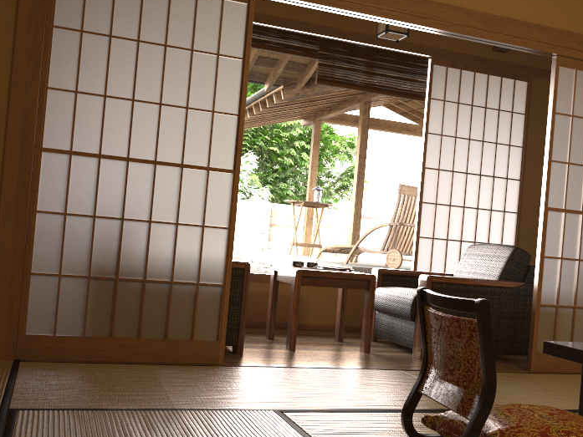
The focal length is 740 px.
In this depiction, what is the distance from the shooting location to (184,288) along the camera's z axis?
21.1ft

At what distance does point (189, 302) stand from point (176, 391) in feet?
10.9

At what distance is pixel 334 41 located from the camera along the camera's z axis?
19.3 ft

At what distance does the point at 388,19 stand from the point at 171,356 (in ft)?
7.09

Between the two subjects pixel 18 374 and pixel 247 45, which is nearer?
pixel 18 374

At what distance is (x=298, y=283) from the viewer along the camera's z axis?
4.53m

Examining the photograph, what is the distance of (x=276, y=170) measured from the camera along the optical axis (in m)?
19.2

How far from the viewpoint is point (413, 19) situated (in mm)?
4147

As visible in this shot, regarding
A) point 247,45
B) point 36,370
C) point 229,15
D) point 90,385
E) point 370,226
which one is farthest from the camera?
point 370,226

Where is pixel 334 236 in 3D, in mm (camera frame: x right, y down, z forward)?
(727, 307, 12311)

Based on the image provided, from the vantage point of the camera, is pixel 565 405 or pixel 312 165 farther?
pixel 312 165

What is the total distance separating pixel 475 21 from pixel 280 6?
1.88 m

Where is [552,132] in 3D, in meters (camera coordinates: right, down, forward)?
(1.59, -0.53, 4.45)

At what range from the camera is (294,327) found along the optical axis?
14.8ft

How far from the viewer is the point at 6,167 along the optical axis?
3.51m

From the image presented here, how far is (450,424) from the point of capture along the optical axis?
7.98ft

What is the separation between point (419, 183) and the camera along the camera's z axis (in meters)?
6.05

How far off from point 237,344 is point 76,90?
1.61 metres

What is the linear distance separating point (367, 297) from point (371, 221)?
7.89 m

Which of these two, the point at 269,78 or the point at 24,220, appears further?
the point at 269,78

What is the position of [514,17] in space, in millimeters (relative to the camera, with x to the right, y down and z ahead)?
(1324, -1194, 4356)

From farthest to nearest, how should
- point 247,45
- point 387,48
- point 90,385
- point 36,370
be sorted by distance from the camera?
point 387,48
point 247,45
point 36,370
point 90,385

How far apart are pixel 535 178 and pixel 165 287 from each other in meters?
3.35
